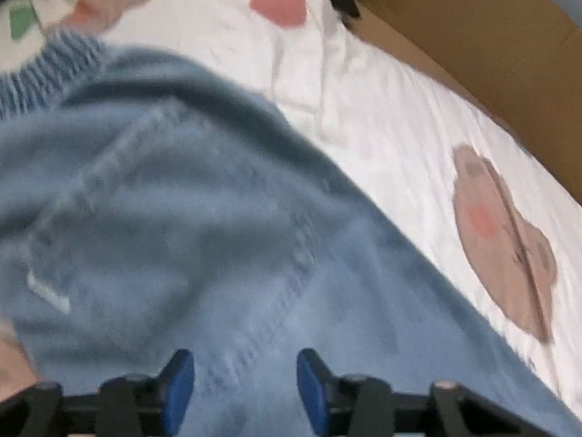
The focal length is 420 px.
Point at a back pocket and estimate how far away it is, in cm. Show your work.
Pixel: (178, 242)
Edges: (82, 174), (276, 330)
Apparent size = √((276 - 82)² + (330 - 174)²) = 249 px
Physical size ≈ 14.1 cm
Depth = focal length · physical size / apparent size = 420 · 14.1 / 249 = 23.8 cm
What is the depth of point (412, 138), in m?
0.380
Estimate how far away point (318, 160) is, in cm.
28.5
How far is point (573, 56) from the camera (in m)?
0.416
